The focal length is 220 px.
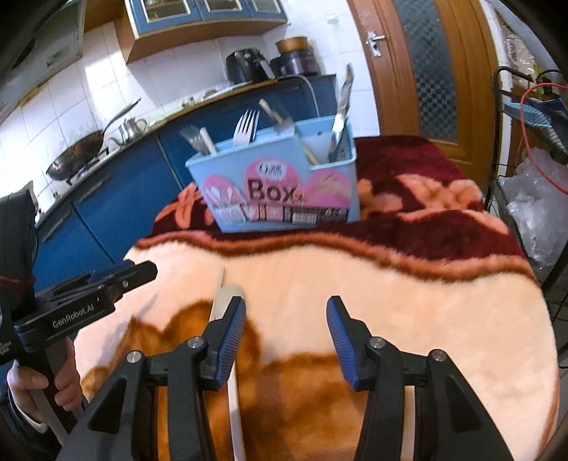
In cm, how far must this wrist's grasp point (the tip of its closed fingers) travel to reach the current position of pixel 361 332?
5.4

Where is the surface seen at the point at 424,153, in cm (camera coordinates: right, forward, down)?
(25.3, 31.0, -16.8)

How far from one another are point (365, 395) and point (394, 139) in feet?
1.554

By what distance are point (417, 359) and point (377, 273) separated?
0.109 m

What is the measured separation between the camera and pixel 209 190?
0.245m

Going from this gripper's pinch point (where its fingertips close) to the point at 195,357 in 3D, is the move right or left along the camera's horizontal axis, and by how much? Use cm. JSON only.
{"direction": "left", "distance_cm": 3.3}

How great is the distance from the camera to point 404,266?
0.165 meters

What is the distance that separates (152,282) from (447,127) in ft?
4.947

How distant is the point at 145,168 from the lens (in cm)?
61.3

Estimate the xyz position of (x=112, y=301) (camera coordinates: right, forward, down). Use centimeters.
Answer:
(-11.7, 10.9, 3.7)

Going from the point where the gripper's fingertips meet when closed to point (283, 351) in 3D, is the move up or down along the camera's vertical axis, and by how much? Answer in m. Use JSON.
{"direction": "down", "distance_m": 0.039}

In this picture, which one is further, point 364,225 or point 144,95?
point 144,95

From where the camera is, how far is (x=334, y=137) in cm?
21.1

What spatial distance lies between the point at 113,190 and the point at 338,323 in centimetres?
78.4

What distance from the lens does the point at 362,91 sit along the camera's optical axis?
111.8cm

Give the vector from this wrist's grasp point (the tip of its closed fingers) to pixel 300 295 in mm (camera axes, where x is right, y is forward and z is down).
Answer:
(12, 47, 5)

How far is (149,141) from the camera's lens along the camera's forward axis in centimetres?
58.8

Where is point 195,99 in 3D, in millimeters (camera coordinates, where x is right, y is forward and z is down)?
(-549, 1033, -904)

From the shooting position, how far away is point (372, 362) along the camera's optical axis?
6.7 centimetres

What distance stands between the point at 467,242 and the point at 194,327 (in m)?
0.274

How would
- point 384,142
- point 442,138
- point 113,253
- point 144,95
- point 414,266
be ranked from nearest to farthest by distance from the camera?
point 414,266 → point 384,142 → point 113,253 → point 144,95 → point 442,138

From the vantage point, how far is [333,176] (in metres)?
0.199

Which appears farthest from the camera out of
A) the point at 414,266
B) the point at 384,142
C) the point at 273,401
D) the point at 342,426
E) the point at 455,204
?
the point at 384,142

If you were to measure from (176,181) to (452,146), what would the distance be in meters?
1.483

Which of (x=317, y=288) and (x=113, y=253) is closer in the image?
(x=317, y=288)

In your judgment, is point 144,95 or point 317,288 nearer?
point 317,288

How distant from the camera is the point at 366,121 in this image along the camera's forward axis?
127.4 cm
